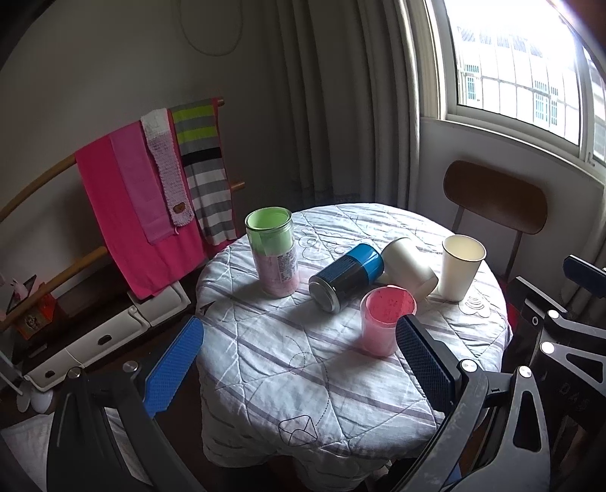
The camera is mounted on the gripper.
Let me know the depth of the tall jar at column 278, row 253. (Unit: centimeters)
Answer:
About 31.7 centimeters.
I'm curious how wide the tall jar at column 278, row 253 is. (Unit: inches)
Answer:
2.4 inches, roughly.
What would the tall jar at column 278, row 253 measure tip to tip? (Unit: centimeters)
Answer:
Roughly 14.0 centimeters.
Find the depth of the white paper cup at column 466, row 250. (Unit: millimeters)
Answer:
The white paper cup at column 466, row 250 sits about 293 millimeters away.
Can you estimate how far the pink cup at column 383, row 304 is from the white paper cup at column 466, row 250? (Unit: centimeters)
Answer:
Looks like 16.7 centimeters.
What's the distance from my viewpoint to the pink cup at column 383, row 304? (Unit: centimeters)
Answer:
Somewhere near 27.4 centimeters.
